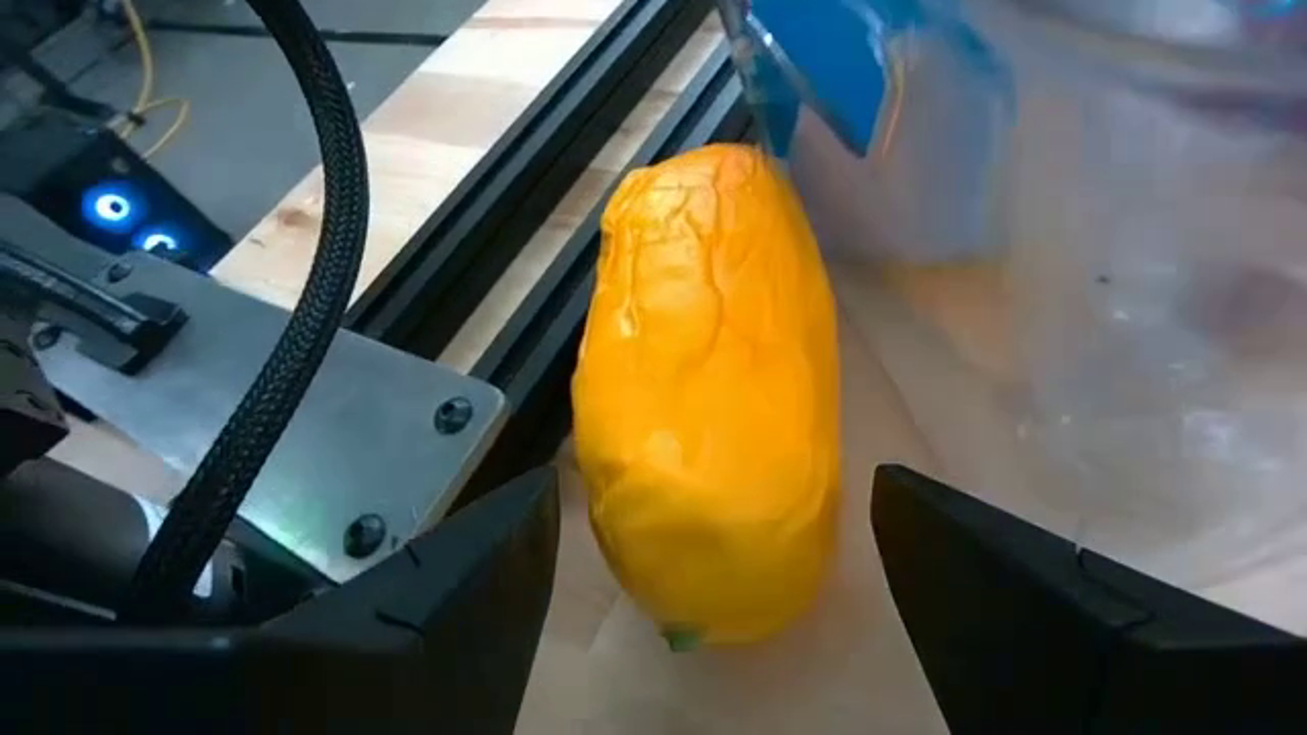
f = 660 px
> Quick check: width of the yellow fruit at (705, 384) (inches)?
1.8
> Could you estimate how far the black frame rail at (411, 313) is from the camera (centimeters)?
18.3
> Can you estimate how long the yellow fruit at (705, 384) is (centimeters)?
9.4
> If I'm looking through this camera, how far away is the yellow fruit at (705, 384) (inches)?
4.2
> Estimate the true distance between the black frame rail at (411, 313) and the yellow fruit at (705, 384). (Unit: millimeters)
109
